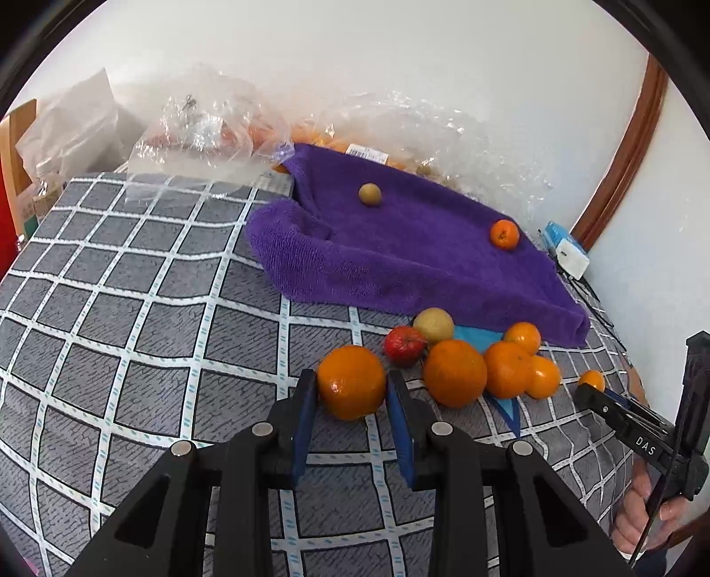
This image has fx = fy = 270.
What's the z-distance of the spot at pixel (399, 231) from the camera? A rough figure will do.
roughly 25cm
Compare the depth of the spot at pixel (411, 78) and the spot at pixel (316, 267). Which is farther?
the spot at pixel (411, 78)
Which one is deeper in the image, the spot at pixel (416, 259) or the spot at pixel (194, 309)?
the spot at pixel (416, 259)
